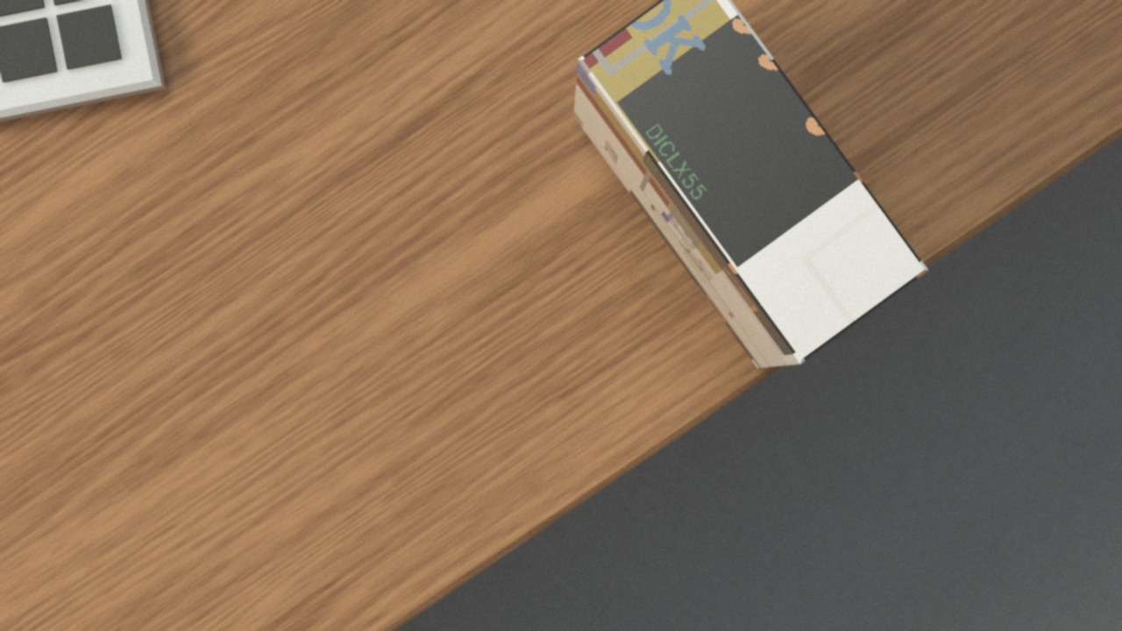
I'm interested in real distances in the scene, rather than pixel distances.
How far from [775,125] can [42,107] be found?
25.8 centimetres

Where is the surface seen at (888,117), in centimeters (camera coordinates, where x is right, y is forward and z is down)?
(9.6, 98.7, -5.8)

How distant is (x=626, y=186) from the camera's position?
3.209 feet

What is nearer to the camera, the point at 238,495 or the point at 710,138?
the point at 710,138

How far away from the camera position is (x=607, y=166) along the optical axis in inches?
38.82

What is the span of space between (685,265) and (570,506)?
0.080 m

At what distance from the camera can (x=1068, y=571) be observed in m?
1.799

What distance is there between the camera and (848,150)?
3.236 feet

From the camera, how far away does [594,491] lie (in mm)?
985

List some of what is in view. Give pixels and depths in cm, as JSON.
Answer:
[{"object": "box", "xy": [740, 179], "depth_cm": 81.4}]

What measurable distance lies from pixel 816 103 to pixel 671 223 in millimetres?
102

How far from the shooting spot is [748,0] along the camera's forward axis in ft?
3.239

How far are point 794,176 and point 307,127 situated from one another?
0.218 m

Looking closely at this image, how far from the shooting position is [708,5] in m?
0.814

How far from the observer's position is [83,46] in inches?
38.16

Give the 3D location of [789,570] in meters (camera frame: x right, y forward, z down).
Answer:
(0.122, 1.799, 0.137)

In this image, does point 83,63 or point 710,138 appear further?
point 83,63
